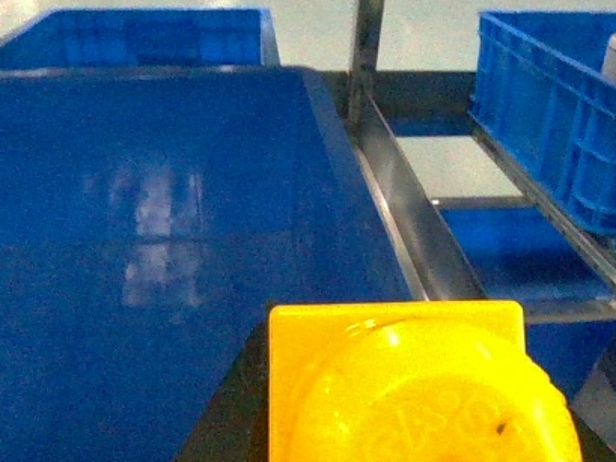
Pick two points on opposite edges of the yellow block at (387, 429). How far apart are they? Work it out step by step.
Physical size: about 3.3 cm
Endpoints: (270, 429), (576, 429)
Size in pixels = 576 - 270 = 306 px
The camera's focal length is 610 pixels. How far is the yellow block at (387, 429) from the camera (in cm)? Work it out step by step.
Distance = focal length * physical size / size in pixels = 610 * 3.3 / 306 = 6.6 cm
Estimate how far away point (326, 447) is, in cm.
6.3
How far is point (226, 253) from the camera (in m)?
0.576
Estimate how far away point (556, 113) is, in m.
0.730
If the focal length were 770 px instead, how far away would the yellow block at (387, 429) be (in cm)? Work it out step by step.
Distance = focal length * physical size / size in pixels = 770 * 3.3 / 306 = 8.3 cm
